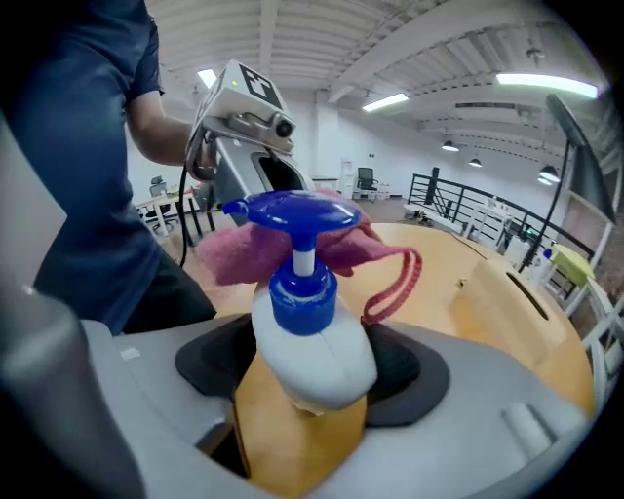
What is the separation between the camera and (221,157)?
0.08 meters

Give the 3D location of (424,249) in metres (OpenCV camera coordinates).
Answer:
(0.366, 0.013, 0.401)

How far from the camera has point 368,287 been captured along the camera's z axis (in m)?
0.27

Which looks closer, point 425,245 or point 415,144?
point 425,245

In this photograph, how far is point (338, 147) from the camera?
3347mm

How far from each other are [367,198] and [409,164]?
1.89m

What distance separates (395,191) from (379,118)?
2265mm

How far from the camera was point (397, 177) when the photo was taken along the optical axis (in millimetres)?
3990

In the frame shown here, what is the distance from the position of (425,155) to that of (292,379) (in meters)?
5.96

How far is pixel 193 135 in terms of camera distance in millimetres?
90

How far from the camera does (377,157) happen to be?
3692 mm

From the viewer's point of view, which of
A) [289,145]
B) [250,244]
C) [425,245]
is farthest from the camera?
[425,245]

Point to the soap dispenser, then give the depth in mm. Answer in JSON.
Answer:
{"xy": [306, 321], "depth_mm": 55}

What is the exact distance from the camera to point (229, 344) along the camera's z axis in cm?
5.9

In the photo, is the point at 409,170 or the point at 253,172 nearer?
the point at 253,172

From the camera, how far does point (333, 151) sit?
11.045 ft

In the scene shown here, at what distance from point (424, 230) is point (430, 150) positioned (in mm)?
5483

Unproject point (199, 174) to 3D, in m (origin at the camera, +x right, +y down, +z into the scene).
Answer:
(-0.102, -0.065, 0.109)
